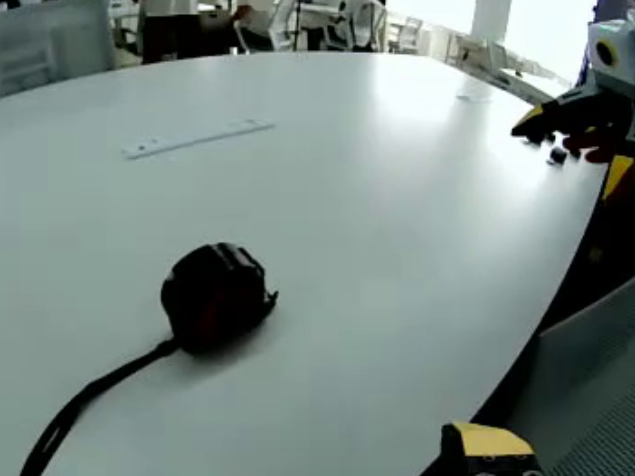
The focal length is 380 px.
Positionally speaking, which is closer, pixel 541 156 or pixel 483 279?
pixel 483 279

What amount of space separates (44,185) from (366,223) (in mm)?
453

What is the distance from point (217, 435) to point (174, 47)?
3.30 meters

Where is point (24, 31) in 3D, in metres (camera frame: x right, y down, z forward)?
(-0.816, -0.631, 0.766)

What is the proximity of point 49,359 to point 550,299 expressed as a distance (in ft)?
1.91

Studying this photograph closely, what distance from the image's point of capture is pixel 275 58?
3.917 feet

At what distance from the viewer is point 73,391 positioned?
24.3 centimetres

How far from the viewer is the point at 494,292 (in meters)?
0.44

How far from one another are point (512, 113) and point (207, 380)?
1407 millimetres

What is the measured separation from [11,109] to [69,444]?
835 mm

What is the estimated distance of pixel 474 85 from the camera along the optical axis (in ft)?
4.91

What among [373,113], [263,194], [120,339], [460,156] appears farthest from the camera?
[373,113]

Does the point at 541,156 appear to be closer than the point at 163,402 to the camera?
No

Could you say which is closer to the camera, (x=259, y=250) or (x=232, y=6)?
(x=259, y=250)

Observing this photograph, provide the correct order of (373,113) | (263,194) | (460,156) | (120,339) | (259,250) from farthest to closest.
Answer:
(373,113), (460,156), (263,194), (259,250), (120,339)

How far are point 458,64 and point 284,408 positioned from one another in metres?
5.37

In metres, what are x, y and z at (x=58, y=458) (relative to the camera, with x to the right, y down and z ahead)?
(-0.177, 0.164, 0.198)

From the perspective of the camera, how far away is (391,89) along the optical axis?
109.1 centimetres

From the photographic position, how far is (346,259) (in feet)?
1.43

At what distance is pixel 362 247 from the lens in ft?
1.51

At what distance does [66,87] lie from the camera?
0.79 meters

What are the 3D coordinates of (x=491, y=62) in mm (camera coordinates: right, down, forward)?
(1937, -1805, 3497)

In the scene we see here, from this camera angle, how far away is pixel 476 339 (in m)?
0.38
